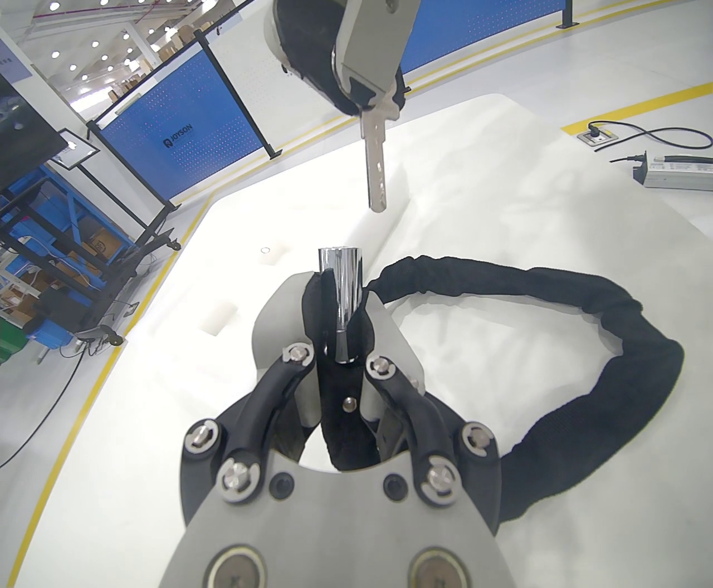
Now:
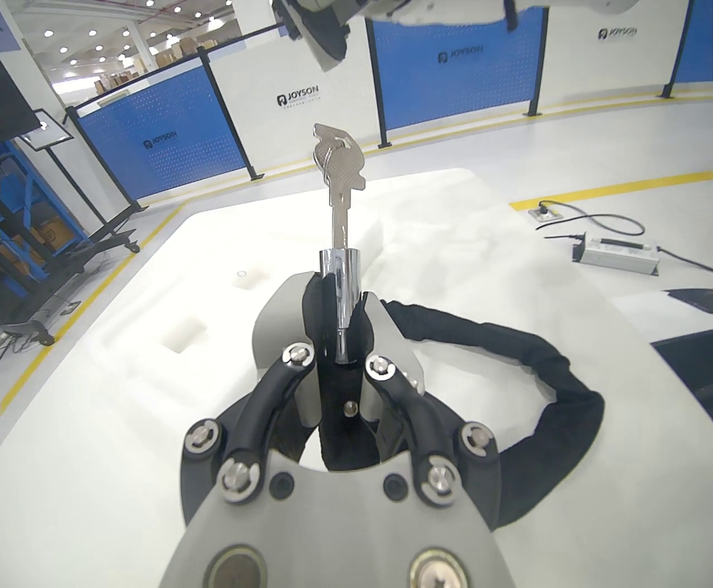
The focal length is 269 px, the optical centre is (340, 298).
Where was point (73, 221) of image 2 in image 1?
[117, 230]
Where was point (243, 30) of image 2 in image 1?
[236, 2]
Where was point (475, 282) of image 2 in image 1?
[521, 219]
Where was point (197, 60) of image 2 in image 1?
[196, 45]
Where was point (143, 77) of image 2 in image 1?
[149, 75]
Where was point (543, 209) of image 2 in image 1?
[595, 131]
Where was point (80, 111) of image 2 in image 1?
[100, 123]
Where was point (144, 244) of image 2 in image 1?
[184, 240]
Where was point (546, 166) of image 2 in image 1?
[592, 82]
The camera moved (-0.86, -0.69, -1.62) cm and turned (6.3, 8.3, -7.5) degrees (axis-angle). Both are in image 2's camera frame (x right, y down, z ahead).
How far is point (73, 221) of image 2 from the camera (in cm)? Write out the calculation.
Same point in image 1: (117, 230)
Lens distortion: too large to triangulate
Estimated depth ≈ 232.6 cm
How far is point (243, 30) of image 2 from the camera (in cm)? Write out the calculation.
Same point in image 1: (236, 2)
Lens distortion: too large to triangulate
Estimated depth ≈ 266.8 cm
